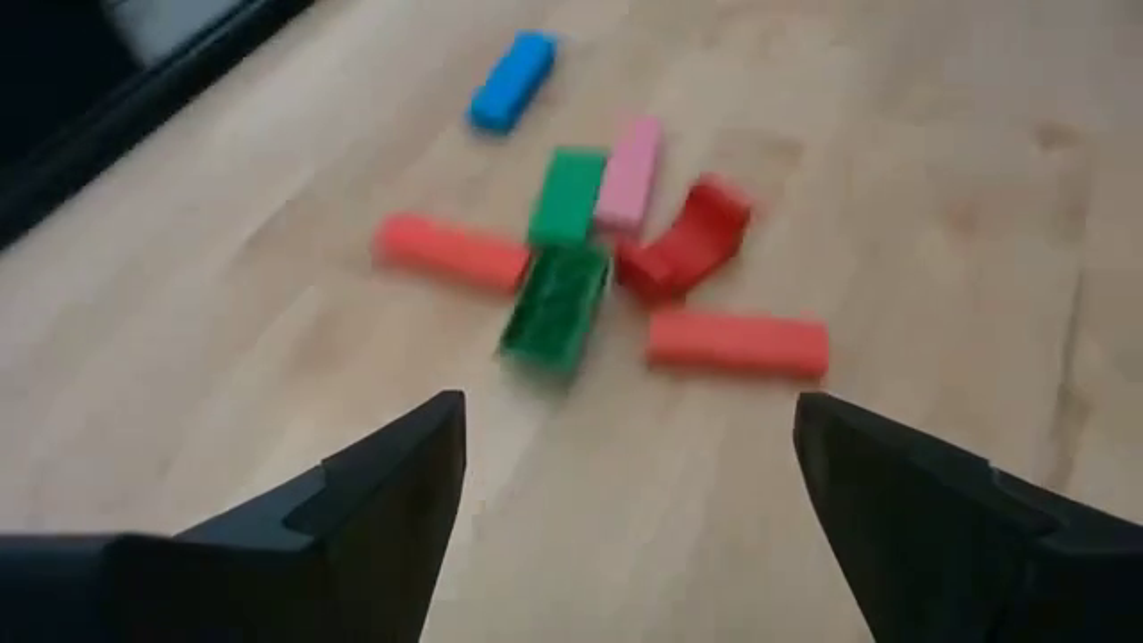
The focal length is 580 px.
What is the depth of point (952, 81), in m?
0.348
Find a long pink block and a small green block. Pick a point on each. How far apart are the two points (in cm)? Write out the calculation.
Long pink block: at (629, 175), depth ≈ 29.7 cm
Small green block: at (561, 211), depth ≈ 28.7 cm
Gap in the image plane ≈ 4.0 cm
Depth gap = 29.7 − 28.7 = 1.0 cm
Distance = √(gap in the image plane² + depth gap²) = √(4.0² + 1.0²) = 4.1 cm
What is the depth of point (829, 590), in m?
0.213
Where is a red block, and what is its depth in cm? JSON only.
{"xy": [422, 243], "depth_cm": 28.1}
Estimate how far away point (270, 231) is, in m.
0.306
